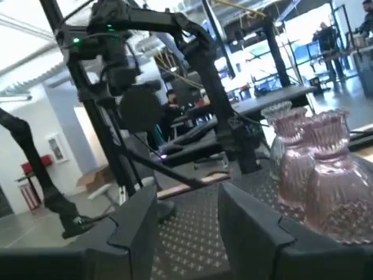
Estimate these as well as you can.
Measured at the fingertips, my distance to the pinkish ribbed cups near column 330, row 176 is 0.146 m.
